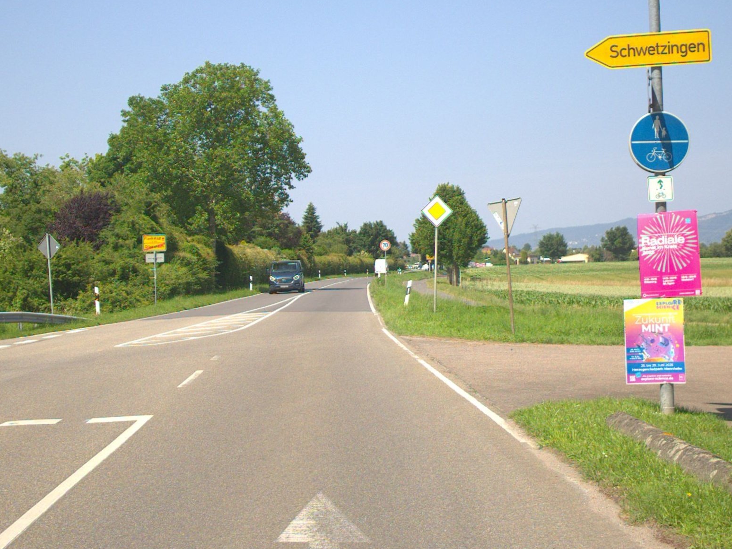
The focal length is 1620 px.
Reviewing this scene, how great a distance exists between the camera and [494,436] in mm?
13675

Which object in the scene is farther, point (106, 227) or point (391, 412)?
point (106, 227)

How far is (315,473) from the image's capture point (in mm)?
11572

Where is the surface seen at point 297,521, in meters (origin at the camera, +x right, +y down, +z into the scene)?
(-0.40, 1.41, 9.31)

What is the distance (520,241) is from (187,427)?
17.8 metres

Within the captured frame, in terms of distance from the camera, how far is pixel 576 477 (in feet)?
36.4

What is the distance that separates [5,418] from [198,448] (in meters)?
4.04

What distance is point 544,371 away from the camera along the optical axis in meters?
21.9

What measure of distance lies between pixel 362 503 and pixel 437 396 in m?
7.79

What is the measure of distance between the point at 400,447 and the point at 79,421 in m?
4.04

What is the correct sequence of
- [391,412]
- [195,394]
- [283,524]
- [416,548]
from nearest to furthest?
[416,548], [283,524], [391,412], [195,394]

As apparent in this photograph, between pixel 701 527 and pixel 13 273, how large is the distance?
6533cm

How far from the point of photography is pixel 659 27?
16103 millimetres

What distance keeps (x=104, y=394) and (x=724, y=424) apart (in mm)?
7484

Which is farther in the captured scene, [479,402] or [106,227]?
[106,227]

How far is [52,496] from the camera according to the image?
1046cm

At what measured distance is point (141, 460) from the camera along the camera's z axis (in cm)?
1236

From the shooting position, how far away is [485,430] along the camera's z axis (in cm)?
1410

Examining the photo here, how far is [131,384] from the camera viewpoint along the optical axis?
20465 mm

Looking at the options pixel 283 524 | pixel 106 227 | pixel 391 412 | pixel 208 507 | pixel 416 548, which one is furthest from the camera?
pixel 106 227

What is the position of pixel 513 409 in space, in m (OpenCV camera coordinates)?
(1.49, 1.35, 16.33)

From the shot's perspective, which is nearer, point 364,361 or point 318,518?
point 318,518

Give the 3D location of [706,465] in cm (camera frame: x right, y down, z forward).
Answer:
(222, 123, 1058)
